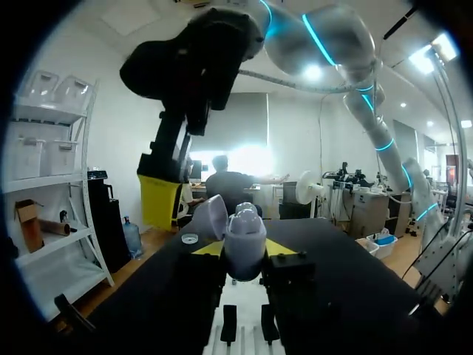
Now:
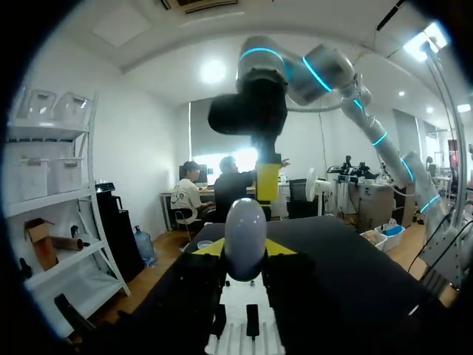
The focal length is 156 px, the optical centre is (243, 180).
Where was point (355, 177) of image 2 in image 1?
[351, 184]
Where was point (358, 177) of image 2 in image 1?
[353, 184]
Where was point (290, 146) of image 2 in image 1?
[287, 150]
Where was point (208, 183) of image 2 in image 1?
[201, 179]
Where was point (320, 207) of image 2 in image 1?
[312, 211]
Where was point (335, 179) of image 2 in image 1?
[330, 185]
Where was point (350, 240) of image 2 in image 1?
[346, 245]
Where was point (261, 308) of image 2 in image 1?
[243, 311]
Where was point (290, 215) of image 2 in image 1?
[281, 217]
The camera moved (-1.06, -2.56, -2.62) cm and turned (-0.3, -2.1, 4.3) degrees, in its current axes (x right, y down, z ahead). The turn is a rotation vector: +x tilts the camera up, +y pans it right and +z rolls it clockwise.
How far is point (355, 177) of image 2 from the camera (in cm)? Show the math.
In image 1: (351, 184)
Lens distortion: too large to triangulate
Estimated depth ≈ 172.6 cm
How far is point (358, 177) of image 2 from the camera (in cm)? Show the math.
In image 1: (353, 184)
Lens distortion: too large to triangulate
Estimated depth ≈ 168.3 cm
